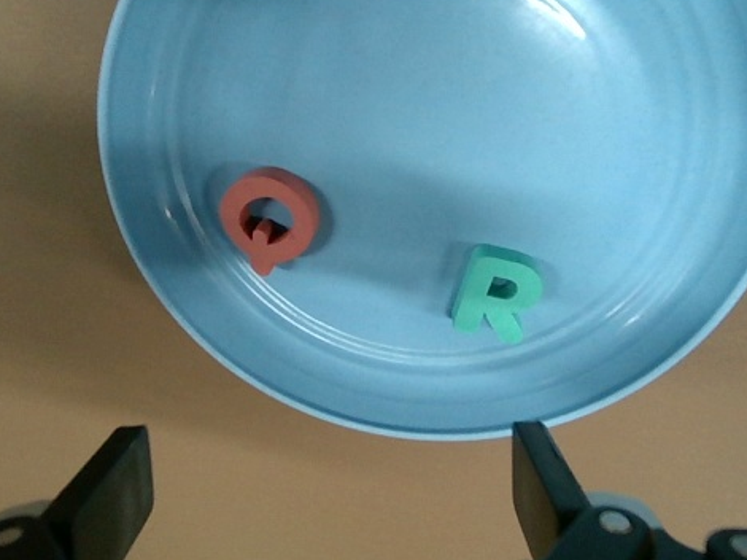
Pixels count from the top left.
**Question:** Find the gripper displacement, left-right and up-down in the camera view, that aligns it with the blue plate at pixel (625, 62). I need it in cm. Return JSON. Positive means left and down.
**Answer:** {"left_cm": -8.4, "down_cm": -9.9}

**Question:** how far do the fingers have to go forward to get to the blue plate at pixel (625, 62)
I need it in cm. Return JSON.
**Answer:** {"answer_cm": 2.4}

